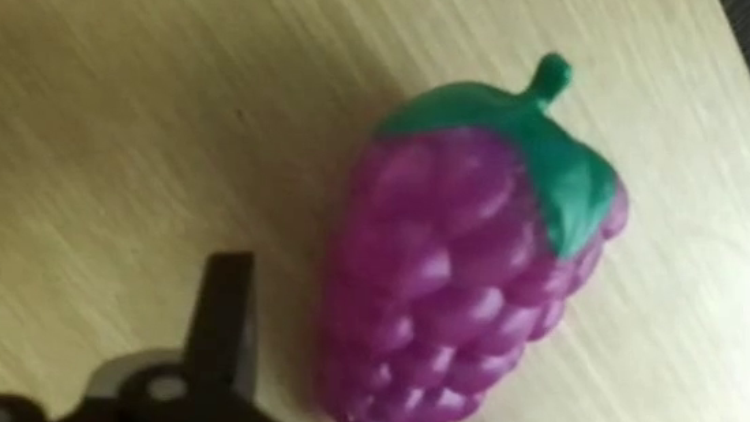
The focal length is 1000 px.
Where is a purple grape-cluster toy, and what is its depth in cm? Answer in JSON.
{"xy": [484, 216], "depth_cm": 16.4}
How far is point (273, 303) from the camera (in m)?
0.196
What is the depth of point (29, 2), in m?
0.166
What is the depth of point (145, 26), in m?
0.176
